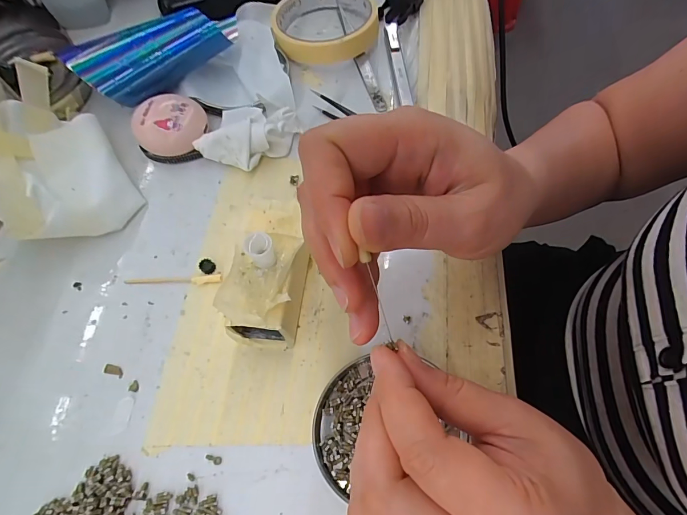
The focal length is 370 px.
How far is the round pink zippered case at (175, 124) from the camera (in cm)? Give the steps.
Opposite edges: (131, 128), (209, 128)
True size ≈ 5.6 cm
Size in pixels = 209 − 131 = 78 px
Distance = focal length × true size / size in pixels = 370 × 5.6 / 78 = 26.6 cm
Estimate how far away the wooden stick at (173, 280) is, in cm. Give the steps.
Opposite edges: (127, 284), (222, 278)
True size ≈ 5.9 cm
Size in pixels = √((222 − 127)² + (284 − 278)²) = 95 px
Distance = focal length × true size / size in pixels = 370 × 5.9 / 95 = 23.0 cm
